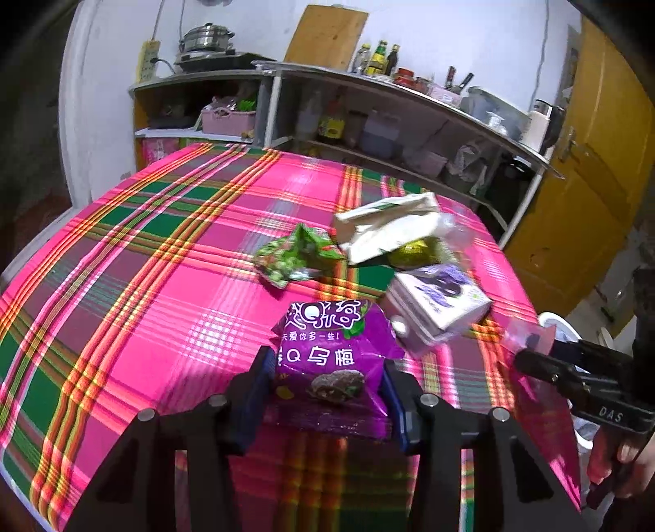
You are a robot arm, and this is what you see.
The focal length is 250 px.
> A horizontal line sweeps down the photo from the top edge. Which of the purple plum wrapper at (x=335, y=346) or the green wrapper at (x=303, y=255) does it touch first?
the green wrapper
> Suppose a lens blur is added that grows stronger with distance from the camera. Which of the green wrapper at (x=303, y=255) or the purple plum wrapper at (x=335, y=346) would be less blurred?
the purple plum wrapper
